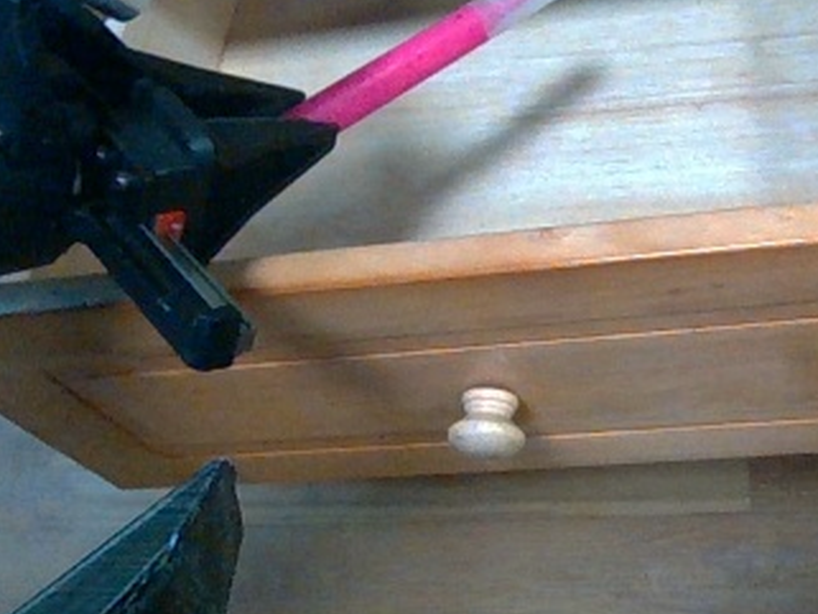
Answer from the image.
(1) how far is the marker at x=437, y=52 in front of gripper along the direction its pointing
Give it in mm. Digits only.
Solution: 278
(2) can u tell if the marker at x=437, y=52 is left or right of gripper
Solution: left
